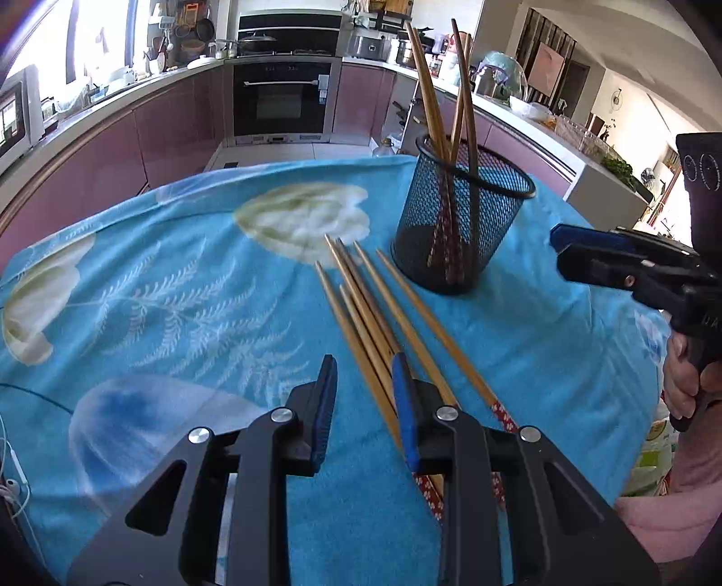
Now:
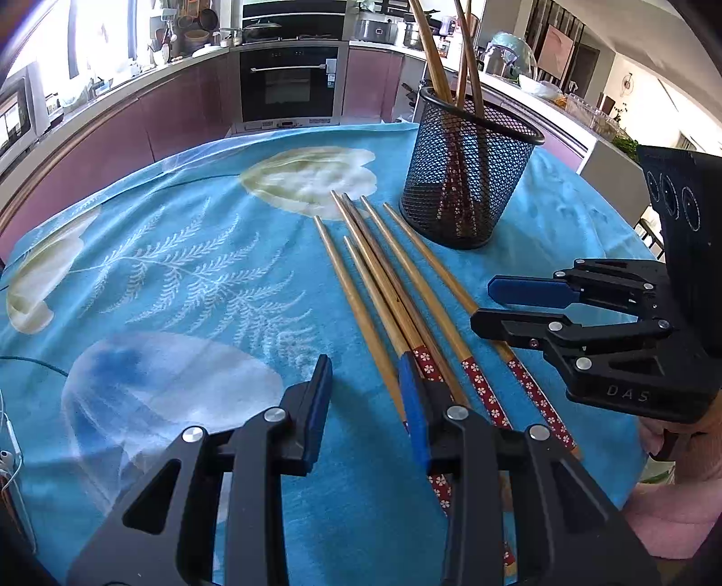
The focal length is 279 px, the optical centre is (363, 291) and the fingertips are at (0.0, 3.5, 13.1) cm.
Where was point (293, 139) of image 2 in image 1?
[287, 174]
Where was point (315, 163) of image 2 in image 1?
[308, 202]
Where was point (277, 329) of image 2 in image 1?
[278, 379]
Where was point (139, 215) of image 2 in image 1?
[135, 250]
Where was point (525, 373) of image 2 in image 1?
[506, 416]
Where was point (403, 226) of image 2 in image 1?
[394, 273]
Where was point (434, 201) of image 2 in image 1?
[425, 246]
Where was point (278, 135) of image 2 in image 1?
[271, 169]
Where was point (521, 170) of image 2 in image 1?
[511, 220]
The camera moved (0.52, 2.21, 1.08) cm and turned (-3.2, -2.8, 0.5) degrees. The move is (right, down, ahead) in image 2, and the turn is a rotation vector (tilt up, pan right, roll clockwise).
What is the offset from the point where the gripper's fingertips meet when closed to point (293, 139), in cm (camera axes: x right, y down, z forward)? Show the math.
In image 1: (287, 174)
Lens distortion: too large to triangulate
Depth ≈ 25.7 cm
Right of the camera ≈ -7.4 cm
Down from the camera ≈ -16.1 cm
From the fingertips = (right, down, depth) - fingertips = (-7.4, -16.1, 25.7) - (0.0, 3.5, 13.1) = (-7.4, -19.6, 12.6) cm
Between the fingers? no
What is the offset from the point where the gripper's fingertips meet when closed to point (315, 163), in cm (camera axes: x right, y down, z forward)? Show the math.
In image 1: (308, 202)
Lens distortion: too large to triangulate
Depth ≈ 24.4 cm
Right of the camera ≈ -4.6 cm
Down from the camera ≈ -12.2 cm
From the fingertips = (right, down, depth) - fingertips = (-4.6, -12.2, 24.4) - (0.0, 3.5, 13.1) = (-4.6, -15.7, 11.3) cm
Between the fingers? no
